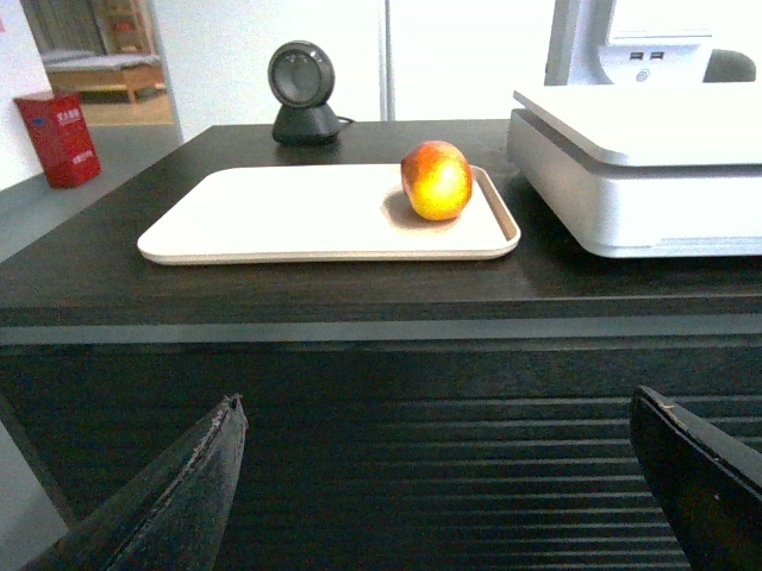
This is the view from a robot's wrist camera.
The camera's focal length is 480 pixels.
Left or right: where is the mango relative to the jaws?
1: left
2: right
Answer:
2: right
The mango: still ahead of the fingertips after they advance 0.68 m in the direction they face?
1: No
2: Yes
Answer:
1: No
